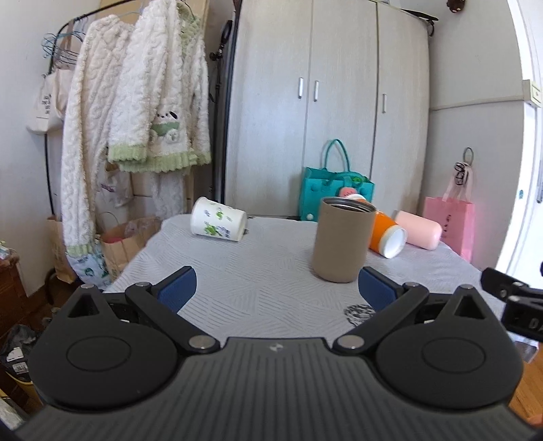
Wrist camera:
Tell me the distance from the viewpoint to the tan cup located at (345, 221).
The scene depth at the tan cup located at (345, 221) is 29.6 centimeters.

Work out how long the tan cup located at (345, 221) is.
In real life, the tan cup located at (345, 221) is about 11.5 centimeters long.

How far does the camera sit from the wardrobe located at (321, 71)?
The scene depth at the wardrobe located at (321, 71) is 102.7 centimeters.

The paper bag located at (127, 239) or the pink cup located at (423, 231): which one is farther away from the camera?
Out of the paper bag located at (127, 239) and the pink cup located at (423, 231), the one further from the camera is the paper bag.

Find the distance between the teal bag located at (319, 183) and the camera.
The distance from the camera to the teal bag located at (319, 183) is 96.3 centimeters.

